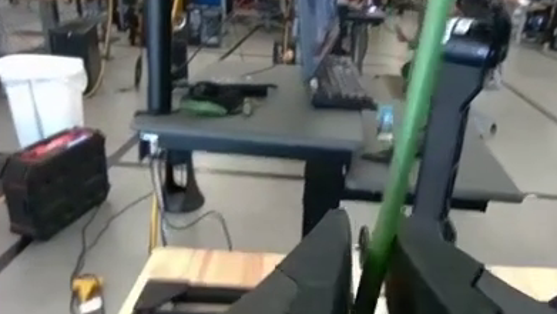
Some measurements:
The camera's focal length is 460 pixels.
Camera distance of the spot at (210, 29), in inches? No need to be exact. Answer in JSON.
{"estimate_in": 222}
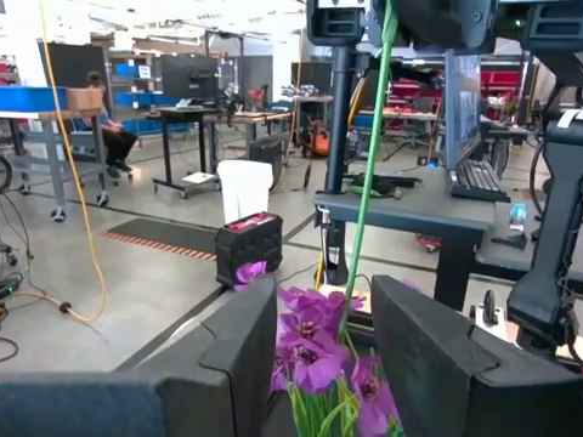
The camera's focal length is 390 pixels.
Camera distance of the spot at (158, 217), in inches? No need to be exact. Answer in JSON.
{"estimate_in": 149}
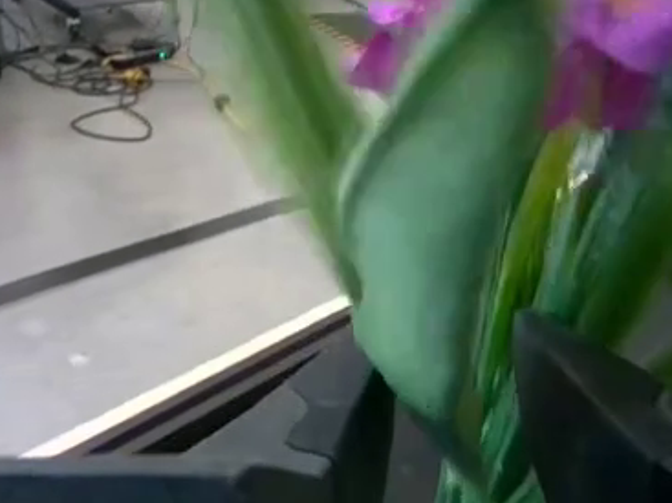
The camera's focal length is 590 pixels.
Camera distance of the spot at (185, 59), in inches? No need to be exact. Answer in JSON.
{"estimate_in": 108}
